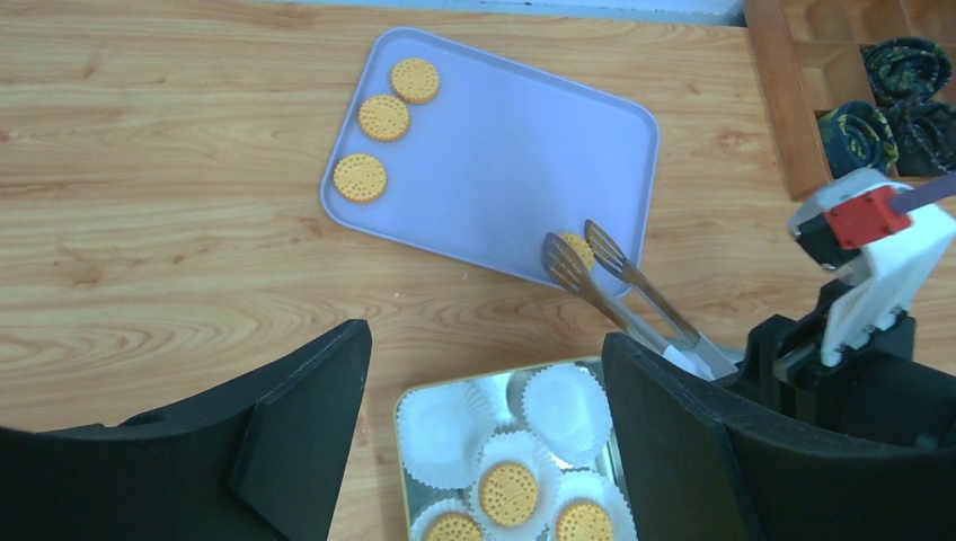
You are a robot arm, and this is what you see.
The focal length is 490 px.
Considering only straight-line distance, is the purple tray seen at <522, 158> more than 17 cm from the gripper's fingertips? Reply YES or NO.
Answer:
YES
Work out the camera-relative left/right, up/down and forward/back move that takes the cookie seen at <383, 112> to the spot where the purple tray seen at <522, 158> is.
Answer:
13.5 cm right, then 3.9 cm down, then 2.3 cm forward
